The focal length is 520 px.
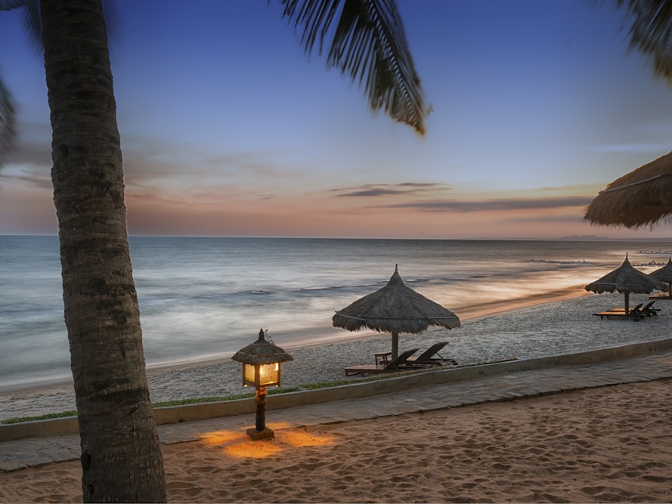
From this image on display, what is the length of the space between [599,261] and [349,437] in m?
77.3

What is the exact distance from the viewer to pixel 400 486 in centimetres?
376

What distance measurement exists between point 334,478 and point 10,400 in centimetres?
857

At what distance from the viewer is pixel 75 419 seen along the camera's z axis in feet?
17.2

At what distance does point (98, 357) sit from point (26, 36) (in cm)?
375

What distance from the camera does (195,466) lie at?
4.27 m

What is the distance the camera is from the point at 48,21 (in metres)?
2.34

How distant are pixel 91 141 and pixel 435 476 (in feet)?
10.8

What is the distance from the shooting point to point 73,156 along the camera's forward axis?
7.47 ft

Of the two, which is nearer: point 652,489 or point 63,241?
point 63,241

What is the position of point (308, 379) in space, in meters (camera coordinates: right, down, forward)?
(-0.55, 2.52, 10.19)

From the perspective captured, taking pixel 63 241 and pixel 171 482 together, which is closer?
pixel 63 241

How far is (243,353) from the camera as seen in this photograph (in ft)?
16.7

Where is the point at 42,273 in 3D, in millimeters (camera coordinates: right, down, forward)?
(-28669, 2072, 50986)

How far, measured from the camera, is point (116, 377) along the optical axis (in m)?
2.27

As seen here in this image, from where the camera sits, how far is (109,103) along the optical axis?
7.90ft

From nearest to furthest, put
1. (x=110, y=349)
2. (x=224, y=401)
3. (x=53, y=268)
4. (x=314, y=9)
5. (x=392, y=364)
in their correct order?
(x=110, y=349) → (x=314, y=9) → (x=224, y=401) → (x=392, y=364) → (x=53, y=268)

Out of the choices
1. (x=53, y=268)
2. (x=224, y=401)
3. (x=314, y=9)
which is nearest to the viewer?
(x=314, y=9)

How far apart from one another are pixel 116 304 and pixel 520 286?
123 feet

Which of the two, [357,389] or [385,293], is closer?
[357,389]

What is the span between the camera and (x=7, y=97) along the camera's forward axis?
459 centimetres

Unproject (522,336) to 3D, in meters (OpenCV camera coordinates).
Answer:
(5.22, 2.37, 14.37)

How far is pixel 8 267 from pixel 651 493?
68054 millimetres
